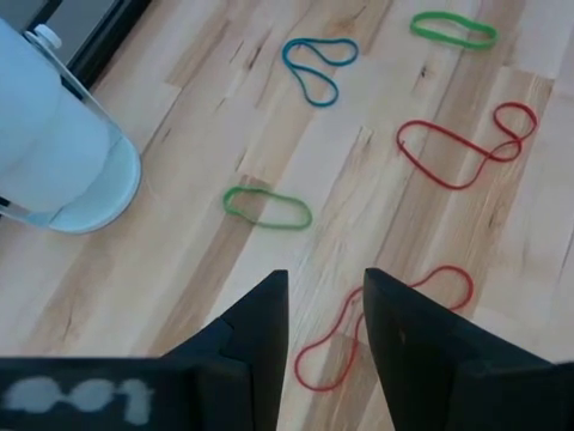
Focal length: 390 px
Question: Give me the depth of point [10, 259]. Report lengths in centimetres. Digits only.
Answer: 34.4

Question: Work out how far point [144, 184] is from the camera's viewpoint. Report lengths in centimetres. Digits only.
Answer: 34.8

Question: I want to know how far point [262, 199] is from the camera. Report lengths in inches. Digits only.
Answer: 12.8

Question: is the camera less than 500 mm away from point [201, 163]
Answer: Yes

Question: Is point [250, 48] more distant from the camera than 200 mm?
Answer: Yes

